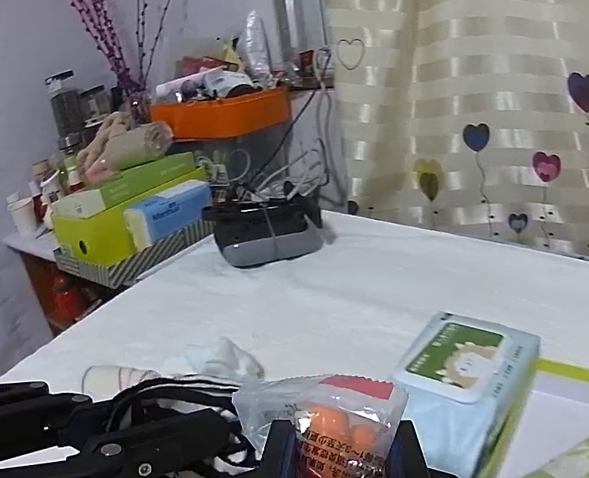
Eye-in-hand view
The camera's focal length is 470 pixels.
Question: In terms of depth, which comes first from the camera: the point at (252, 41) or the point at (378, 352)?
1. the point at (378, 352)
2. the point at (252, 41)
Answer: 1. the point at (378, 352)

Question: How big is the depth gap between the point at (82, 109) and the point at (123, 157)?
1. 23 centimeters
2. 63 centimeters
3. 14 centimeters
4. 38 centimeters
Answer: 4. 38 centimeters

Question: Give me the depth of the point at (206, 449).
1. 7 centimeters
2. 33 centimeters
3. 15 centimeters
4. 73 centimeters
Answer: 3. 15 centimeters

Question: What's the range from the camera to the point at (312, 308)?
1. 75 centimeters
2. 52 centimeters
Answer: 2. 52 centimeters

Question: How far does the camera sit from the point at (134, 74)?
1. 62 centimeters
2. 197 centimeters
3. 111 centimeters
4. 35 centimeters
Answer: 3. 111 centimeters

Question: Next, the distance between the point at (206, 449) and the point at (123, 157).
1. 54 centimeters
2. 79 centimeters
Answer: 2. 79 centimeters

